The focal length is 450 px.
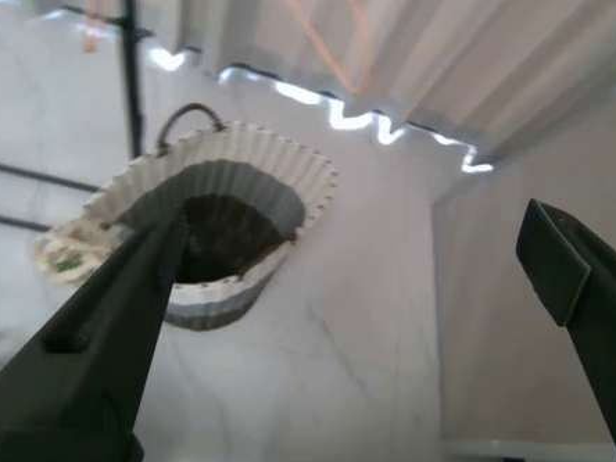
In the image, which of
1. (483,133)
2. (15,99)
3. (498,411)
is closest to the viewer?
(498,411)

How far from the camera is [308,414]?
1.213 m

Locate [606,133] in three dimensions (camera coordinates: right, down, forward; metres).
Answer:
(0.723, -0.235, 1.056)

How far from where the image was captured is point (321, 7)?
4.241 ft

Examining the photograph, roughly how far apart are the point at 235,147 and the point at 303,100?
25.96 inches

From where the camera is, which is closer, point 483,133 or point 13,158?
point 13,158

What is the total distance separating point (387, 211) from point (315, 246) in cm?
31.2

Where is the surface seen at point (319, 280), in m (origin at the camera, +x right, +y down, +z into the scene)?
(0.036, 0.152, 1.373)

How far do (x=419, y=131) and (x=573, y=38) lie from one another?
0.598 meters

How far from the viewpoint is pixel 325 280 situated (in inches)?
54.26

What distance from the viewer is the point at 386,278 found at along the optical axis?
1452 millimetres

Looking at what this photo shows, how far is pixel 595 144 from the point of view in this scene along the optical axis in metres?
1.075

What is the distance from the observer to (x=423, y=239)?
1.557 meters

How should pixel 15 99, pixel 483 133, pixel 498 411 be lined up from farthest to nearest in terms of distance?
pixel 483 133 → pixel 15 99 → pixel 498 411

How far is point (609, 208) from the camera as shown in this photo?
0.994 m

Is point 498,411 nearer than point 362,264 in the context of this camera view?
Yes

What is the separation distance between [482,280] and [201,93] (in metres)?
1.073

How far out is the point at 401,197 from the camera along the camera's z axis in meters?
1.592

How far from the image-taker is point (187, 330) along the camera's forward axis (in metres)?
1.198

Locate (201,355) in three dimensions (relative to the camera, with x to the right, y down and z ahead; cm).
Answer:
(-27.8, 32.8, 118.8)

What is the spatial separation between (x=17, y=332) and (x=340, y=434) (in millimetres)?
853

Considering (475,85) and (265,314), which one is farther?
(475,85)

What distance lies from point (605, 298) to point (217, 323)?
108.5cm
